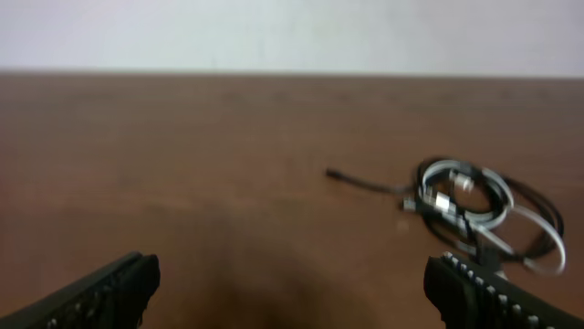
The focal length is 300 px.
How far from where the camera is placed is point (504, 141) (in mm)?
441

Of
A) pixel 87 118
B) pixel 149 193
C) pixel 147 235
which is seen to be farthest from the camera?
pixel 87 118

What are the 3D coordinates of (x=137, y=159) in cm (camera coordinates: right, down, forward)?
(-18.9, -0.6, 35.6)

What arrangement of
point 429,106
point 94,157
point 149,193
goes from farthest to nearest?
point 429,106, point 94,157, point 149,193

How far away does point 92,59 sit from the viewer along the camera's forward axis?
1.753 ft

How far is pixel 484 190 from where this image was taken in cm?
34.3

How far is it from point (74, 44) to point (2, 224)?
0.380 m

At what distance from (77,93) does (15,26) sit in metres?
0.165

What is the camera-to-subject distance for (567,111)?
0.536 metres

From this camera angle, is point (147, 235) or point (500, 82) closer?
point (147, 235)

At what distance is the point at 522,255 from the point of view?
27.9 centimetres

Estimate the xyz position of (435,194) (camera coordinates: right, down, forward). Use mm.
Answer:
(151, 31, 315)

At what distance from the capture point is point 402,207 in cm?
32.1

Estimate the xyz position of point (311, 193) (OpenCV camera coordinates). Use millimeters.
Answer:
(19, 32, 330)

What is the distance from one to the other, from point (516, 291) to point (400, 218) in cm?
24.8

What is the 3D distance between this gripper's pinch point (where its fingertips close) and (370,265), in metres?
0.189

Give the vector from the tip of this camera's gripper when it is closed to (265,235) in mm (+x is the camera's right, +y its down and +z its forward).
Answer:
(-27, 33, 186)

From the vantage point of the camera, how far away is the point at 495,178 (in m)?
0.348

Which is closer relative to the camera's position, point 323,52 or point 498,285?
point 498,285

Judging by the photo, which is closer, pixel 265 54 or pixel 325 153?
pixel 325 153

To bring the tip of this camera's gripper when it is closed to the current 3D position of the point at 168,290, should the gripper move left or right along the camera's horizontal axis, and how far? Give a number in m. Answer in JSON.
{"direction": "left", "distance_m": 0.099}

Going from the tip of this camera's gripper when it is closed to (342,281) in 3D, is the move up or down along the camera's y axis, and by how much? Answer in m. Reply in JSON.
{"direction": "down", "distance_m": 0.064}

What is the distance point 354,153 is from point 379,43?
29.6 centimetres

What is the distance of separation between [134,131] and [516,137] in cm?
55.9

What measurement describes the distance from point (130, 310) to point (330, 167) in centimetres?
29.9

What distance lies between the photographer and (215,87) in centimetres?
52.0

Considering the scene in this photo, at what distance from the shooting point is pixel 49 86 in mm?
484
